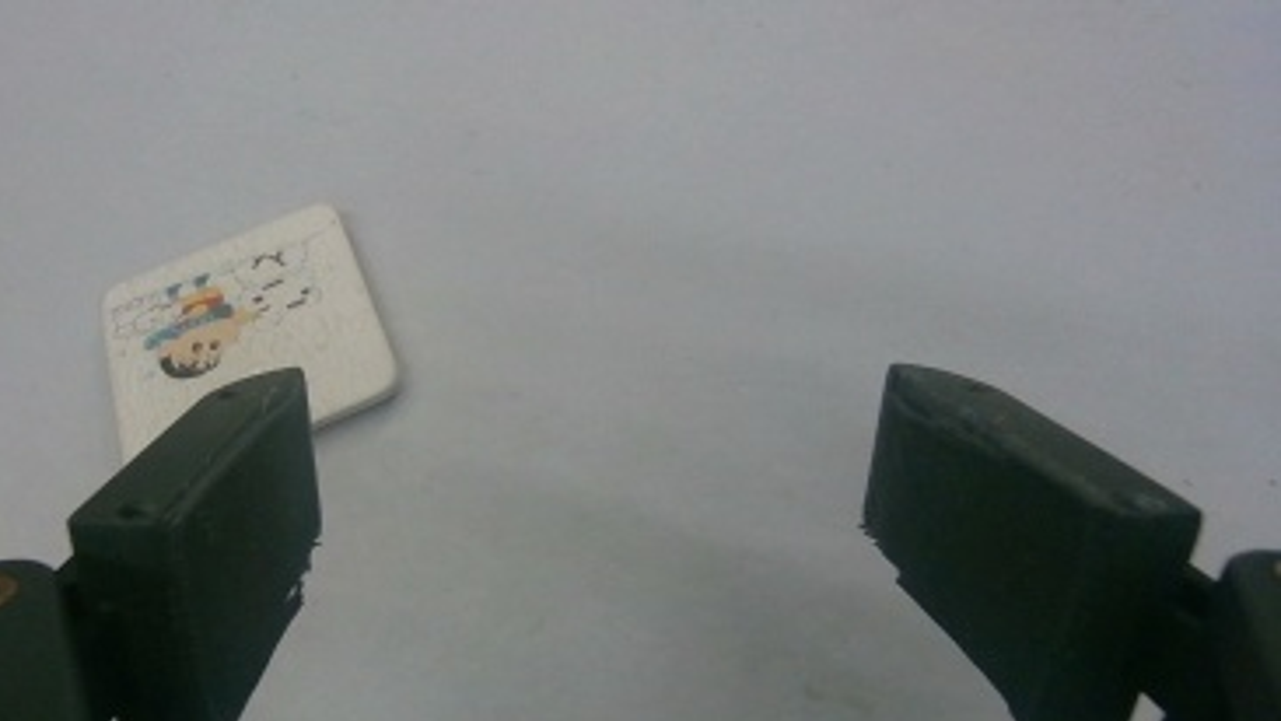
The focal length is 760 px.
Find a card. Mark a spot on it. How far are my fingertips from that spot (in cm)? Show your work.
Where the fingertips would meet: at (597, 463), depth ≈ 11.2 cm
Card: at (253, 306), depth ≈ 16.5 cm
Ahead = object depth − fingertip depth = 16.5 − 11.2 = 5.3 cm
Right of the fingertips ≈ -7.1 cm
Down from the fingertips ≈ -3.1 cm
Distance = √(ahead² + right² + down²) = √(5.3² + (-7.1)² + (-3.1)²) = 9.4 cm
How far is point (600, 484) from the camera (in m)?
0.141
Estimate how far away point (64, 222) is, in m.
0.193
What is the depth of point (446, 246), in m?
0.174
